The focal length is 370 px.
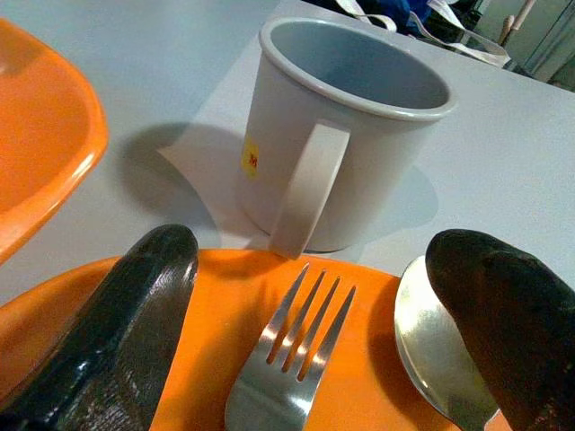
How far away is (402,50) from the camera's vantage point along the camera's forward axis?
17.2 cm

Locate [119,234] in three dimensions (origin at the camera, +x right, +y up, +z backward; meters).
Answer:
(-0.072, -0.010, -0.154)

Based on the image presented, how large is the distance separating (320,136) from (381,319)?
0.073m

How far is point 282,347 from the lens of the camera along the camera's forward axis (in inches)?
4.70

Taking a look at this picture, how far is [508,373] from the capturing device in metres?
0.073

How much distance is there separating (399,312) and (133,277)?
0.099 meters

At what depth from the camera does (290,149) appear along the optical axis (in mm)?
136

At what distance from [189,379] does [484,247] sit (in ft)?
0.297

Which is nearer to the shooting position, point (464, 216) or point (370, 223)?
point (370, 223)

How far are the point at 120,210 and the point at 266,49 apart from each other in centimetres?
9.5

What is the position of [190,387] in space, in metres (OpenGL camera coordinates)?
(-0.029, -0.053, -0.109)

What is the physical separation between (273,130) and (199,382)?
0.298 feet

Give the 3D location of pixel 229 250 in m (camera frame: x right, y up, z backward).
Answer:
(-0.023, -0.016, -0.144)

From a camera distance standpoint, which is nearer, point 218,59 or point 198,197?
point 198,197

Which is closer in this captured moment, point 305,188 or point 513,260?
point 513,260

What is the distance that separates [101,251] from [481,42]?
67.7 cm

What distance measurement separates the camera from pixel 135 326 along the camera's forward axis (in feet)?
0.206

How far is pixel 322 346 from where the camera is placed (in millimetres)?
122

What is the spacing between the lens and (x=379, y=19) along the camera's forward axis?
516 millimetres

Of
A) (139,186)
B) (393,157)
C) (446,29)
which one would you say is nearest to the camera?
(393,157)

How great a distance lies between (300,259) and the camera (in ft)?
0.491

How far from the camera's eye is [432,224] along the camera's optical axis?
0.208 metres

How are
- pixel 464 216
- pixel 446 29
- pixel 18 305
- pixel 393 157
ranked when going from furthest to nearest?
1. pixel 446 29
2. pixel 464 216
3. pixel 393 157
4. pixel 18 305
